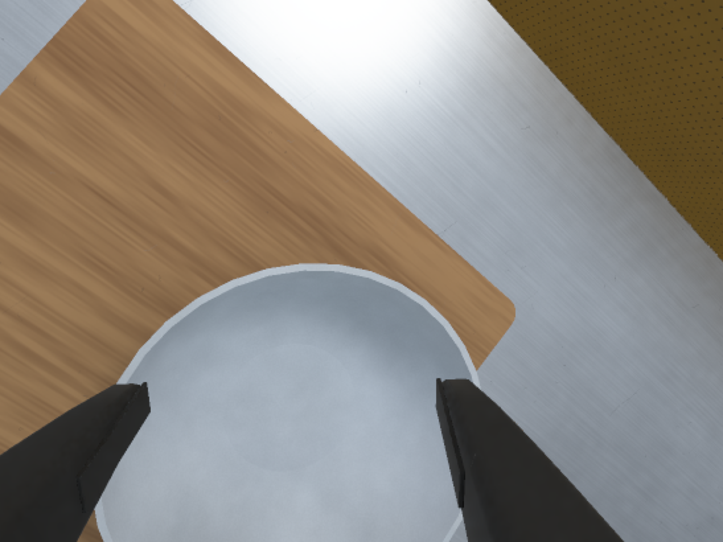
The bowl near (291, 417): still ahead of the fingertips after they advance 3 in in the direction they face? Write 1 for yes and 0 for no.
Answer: 1
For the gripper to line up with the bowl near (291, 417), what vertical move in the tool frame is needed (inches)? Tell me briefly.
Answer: Target offset 3.8 in down.
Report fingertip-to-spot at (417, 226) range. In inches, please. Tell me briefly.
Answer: Looks like 6.8 in.
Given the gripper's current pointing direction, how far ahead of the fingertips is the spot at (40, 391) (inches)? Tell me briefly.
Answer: Estimated 4.1 in.
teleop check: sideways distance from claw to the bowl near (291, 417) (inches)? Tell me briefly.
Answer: 0.8 in to the left.
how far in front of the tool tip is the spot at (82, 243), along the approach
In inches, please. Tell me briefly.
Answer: 4.8 in.
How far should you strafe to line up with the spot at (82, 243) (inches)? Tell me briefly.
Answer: 4.4 in to the left, approximately.
